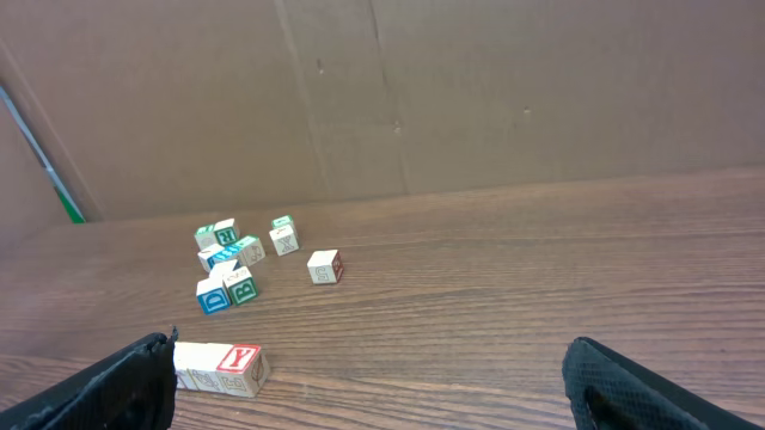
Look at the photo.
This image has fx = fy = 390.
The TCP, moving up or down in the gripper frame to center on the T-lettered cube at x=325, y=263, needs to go 17.1 cm down.
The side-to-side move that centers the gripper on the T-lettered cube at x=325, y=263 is 6.5 cm left.
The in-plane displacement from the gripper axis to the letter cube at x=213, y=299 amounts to 19.8 cm left and 21.0 cm down.
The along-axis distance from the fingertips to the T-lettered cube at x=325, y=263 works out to 31.7 cm.
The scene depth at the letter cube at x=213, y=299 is 45.6 cm.
